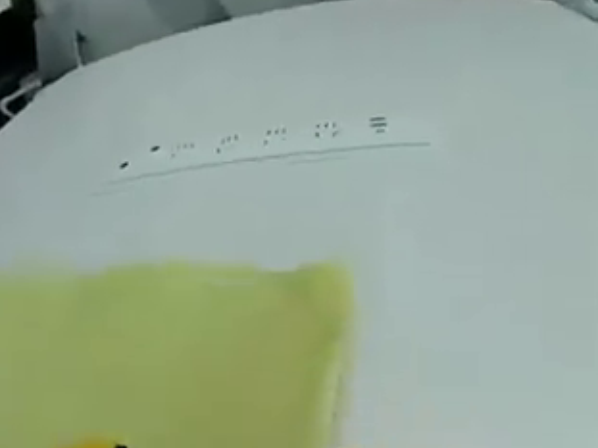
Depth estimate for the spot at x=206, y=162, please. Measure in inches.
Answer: around 12.7 in
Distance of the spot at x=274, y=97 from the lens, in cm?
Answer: around 40.0 cm
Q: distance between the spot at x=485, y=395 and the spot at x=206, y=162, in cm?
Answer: around 26.3 cm
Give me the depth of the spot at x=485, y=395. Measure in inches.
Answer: around 5.7 in
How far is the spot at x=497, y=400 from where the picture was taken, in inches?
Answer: around 5.6 in
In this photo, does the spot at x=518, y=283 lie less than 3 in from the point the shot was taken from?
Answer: no
